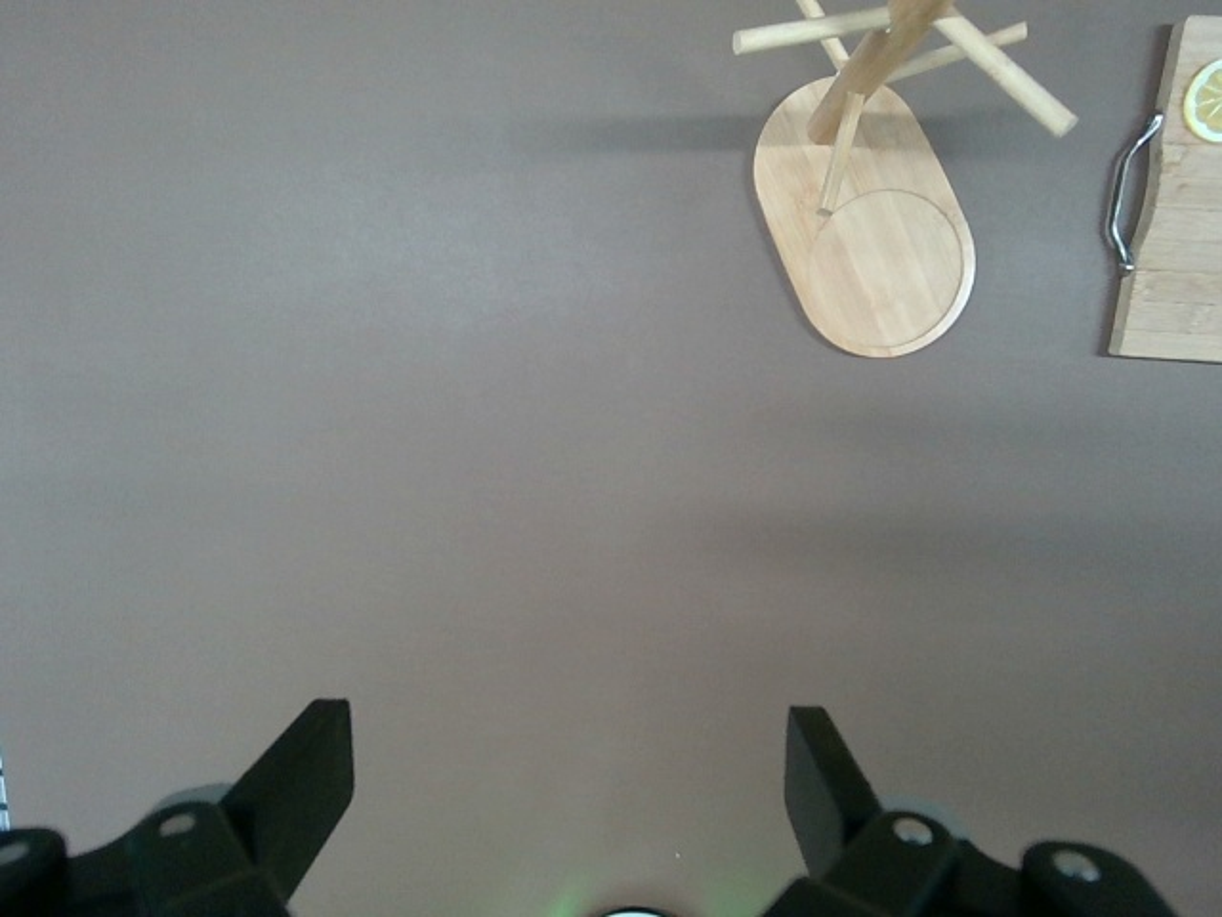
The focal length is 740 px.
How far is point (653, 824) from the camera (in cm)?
69.8
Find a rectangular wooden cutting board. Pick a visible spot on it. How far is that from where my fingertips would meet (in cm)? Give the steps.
Where the fingertips would meet: pixel (570, 746), depth ≈ 16.4 cm
Rectangular wooden cutting board: pixel (1169, 310), depth ≈ 55.9 cm
Forward = object depth − fingertip depth = 55.9 − 16.4 = 39.5 cm
Right of the fingertips ≈ 43.1 cm
Down from the fingertips ≈ -18.1 cm
Total distance = √(forward² + right² + down²) = √(39.5² + 43.1² + (-18.1)²) = 61.2 cm
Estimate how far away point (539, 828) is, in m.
0.71
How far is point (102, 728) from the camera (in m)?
0.73
